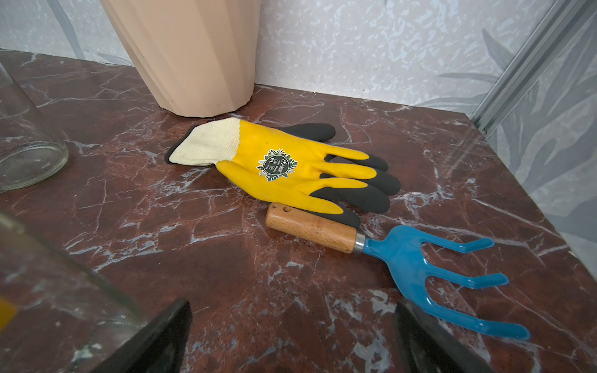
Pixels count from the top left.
(1) Compute the distance along the gripper's forward axis from the finger tips to the yellow glove @ (274, 163).
Solution: Roughly 15.9 centimeters
(2) How much lateral travel brings the tool tip in line with the yellow glove @ (274, 163)?
Solution: Left 2.1 centimeters
(3) Estimate the vertical offset, in the end effector's frame, from the end-effector axis to the yellow glove @ (274, 163).
Solution: Up 0.5 centimeters
